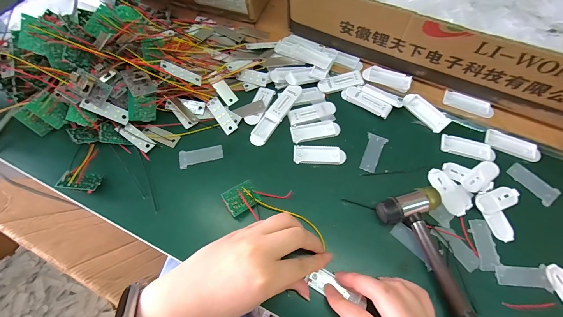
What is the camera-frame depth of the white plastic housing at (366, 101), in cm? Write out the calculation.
Opposite edges: (343, 90), (389, 113)
Real span across the view ~ 6.3 cm
Span in pixels = sqrt((389 - 343)**2 + (113 - 90)**2) = 51 px
Focal length ~ 270 px
Depth = focal length * real span / span in pixels = 270 * 6.3 / 51 = 33.4 cm
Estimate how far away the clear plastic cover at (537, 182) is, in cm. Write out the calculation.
Opposite edges: (513, 164), (555, 200)
Real span across the view ~ 5.9 cm
Span in pixels = sqrt((555 - 513)**2 + (200 - 164)**2) = 55 px
Depth = focal length * real span / span in pixels = 270 * 5.9 / 55 = 29.0 cm
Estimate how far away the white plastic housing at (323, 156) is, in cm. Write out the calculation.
Opposite edges: (293, 154), (346, 156)
Real span across the view ~ 6.0 cm
Span in pixels = sqrt((346 - 293)**2 + (156 - 154)**2) = 53 px
Depth = focal length * real span / span in pixels = 270 * 6.0 / 53 = 30.6 cm
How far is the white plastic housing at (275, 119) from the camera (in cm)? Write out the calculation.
Opposite edges: (296, 85), (252, 144)
Real span across the view ~ 8.8 cm
Span in pixels = sqrt((296 - 252)**2 + (144 - 85)**2) = 74 px
Depth = focal length * real span / span in pixels = 270 * 8.8 / 74 = 32.1 cm
